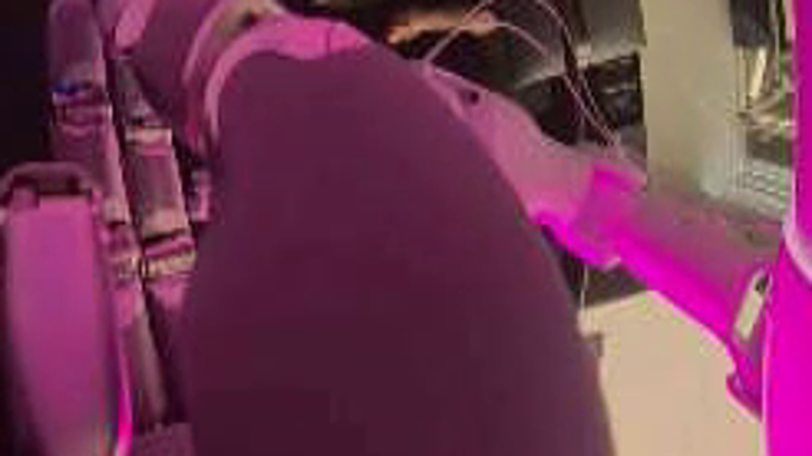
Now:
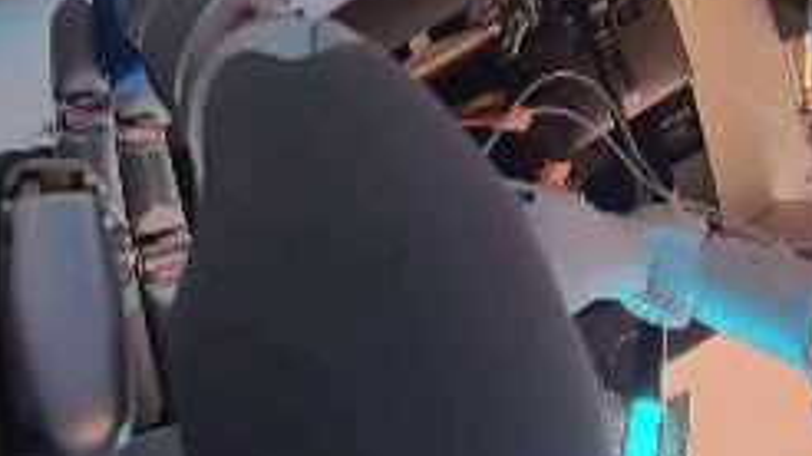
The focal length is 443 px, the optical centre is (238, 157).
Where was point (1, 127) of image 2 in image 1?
out of view
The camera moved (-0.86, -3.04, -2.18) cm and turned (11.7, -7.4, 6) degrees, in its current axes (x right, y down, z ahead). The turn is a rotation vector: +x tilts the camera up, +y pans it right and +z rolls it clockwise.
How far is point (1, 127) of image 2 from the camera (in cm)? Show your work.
In image 1: out of view, so can't triangulate
Estimated depth ≈ 23.9 cm
